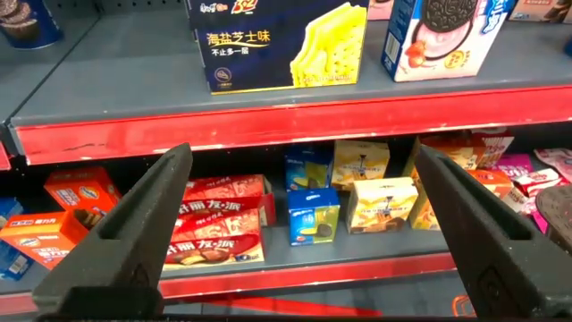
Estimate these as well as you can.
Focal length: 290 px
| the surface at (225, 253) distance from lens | 52.3 centimetres |
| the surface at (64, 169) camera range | 55.0 centimetres |
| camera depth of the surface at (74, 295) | 5.9 centimetres |
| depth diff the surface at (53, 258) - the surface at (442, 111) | 25.1 centimetres |
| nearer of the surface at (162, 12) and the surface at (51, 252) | The surface at (162, 12) |
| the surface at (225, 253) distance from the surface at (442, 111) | 41.2 centimetres |
